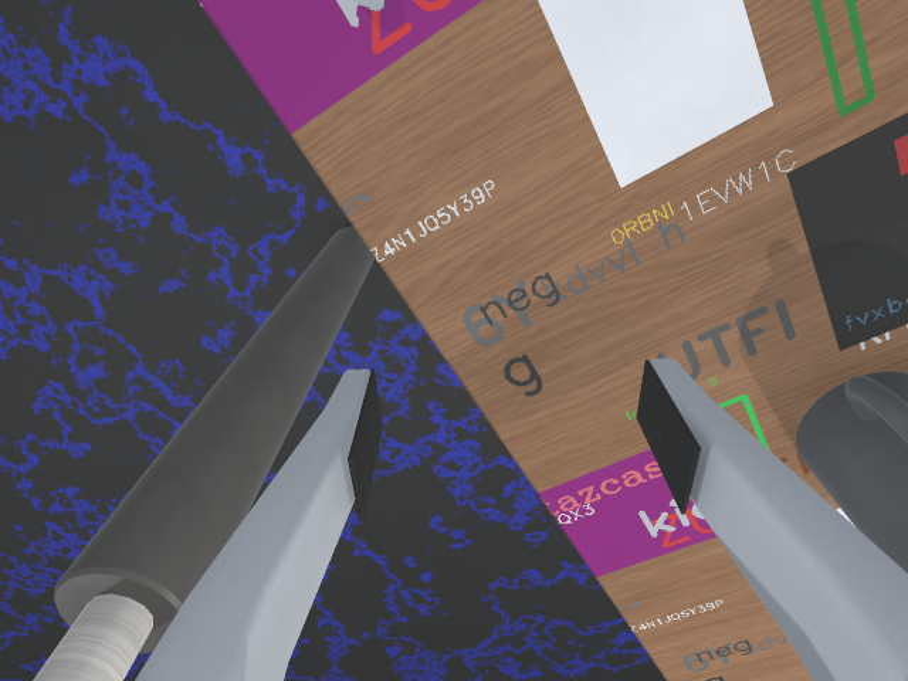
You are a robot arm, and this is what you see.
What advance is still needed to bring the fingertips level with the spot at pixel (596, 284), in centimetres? Approximately 11.6 centimetres.
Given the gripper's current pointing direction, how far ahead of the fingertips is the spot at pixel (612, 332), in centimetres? Around 11.5 centimetres to go.
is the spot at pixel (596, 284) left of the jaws nope
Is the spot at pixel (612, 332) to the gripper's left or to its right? Right for the spot at pixel (612, 332).
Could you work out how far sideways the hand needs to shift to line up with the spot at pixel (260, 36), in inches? 3.6 inches left to line up with the spot at pixel (260, 36).
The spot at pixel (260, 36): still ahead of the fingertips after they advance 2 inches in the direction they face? yep
